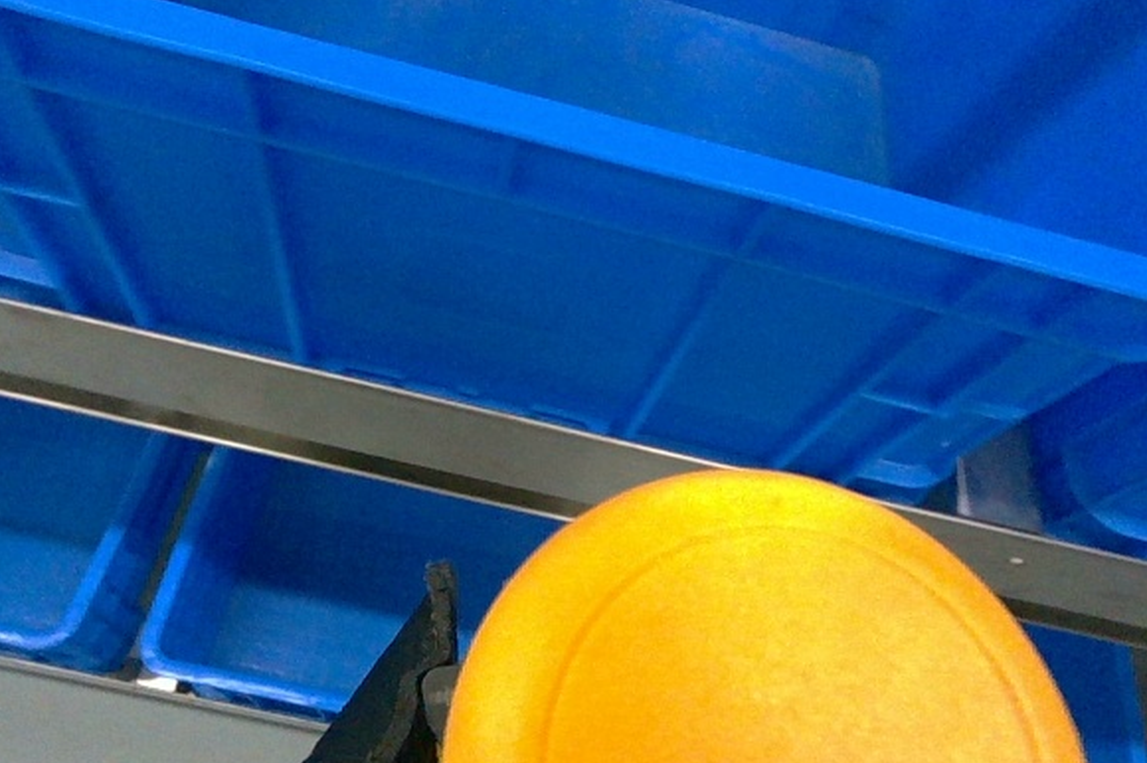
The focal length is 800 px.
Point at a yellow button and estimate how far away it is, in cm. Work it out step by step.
Pixel: (774, 702)
Edges: (457, 683), (1055, 683)
Size in pixels = 1055 − 457 = 598 px
Real size ≈ 5.1 cm
Distance from the camera = focal length × real size / size in pixels = 800 × 5.1 / 598 = 6.8 cm
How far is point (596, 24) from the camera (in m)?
0.470
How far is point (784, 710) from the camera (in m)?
0.065
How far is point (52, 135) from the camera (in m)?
0.224
